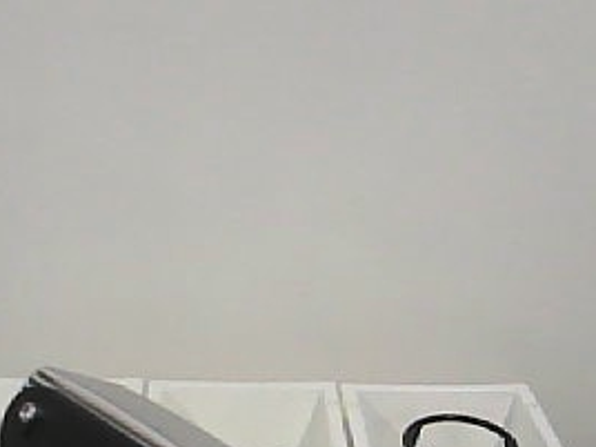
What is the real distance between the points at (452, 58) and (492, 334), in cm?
23.8
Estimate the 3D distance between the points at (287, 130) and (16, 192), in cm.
22.7
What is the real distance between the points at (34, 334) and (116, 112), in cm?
20.6
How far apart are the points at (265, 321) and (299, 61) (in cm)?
22.1
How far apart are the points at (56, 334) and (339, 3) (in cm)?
36.0
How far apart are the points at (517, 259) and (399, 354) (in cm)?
12.8
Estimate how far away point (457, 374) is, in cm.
95.3
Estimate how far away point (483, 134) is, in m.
0.874
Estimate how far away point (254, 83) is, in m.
0.859
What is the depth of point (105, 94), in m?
0.864
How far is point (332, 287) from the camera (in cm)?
92.8
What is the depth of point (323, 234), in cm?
91.1
